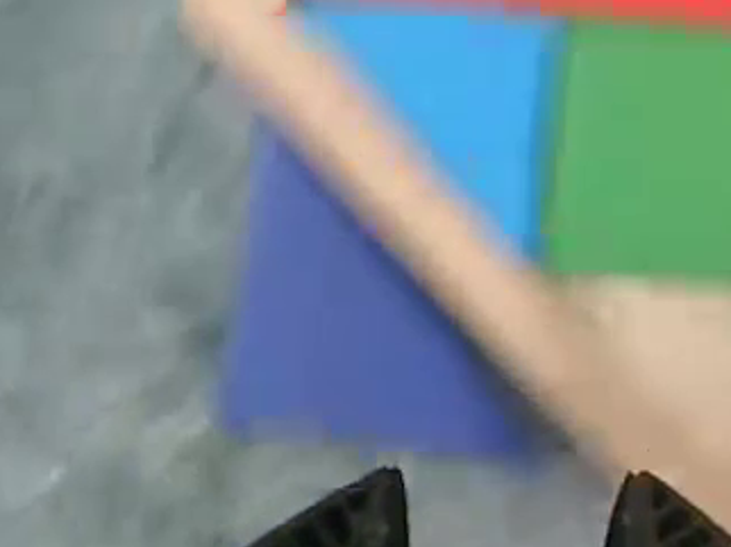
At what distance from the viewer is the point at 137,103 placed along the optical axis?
0.152 meters

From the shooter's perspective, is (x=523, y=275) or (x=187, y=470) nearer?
(x=523, y=275)

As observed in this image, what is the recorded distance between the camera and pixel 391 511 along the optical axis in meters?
0.116

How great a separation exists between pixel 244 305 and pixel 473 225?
0.037 metres

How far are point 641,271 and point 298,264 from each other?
5.0 centimetres

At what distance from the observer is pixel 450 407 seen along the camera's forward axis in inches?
6.25

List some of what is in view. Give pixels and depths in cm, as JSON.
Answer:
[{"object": "tray", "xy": [425, 212], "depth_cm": 14.5}]

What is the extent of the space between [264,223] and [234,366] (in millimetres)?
23

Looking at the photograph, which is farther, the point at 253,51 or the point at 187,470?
the point at 187,470

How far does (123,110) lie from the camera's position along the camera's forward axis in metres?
0.153

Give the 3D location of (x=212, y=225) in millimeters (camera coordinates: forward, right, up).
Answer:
(156, -23, 7)

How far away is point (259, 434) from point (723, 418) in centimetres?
7.2

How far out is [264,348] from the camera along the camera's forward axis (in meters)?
0.158

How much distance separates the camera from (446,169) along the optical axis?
0.144m

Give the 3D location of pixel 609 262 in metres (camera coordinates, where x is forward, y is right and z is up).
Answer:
(0.145, 0.035, 0.002)

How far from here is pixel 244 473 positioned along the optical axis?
166 millimetres

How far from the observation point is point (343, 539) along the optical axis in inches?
4.44
